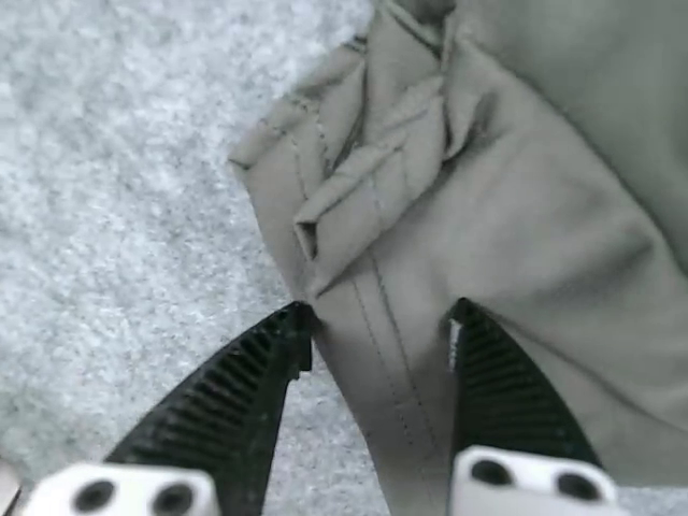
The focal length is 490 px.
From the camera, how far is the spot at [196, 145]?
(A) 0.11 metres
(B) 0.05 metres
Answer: (A) 0.11 metres
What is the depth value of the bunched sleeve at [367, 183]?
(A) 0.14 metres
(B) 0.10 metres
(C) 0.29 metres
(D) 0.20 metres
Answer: (B) 0.10 metres
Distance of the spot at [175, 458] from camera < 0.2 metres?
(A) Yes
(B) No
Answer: (A) Yes
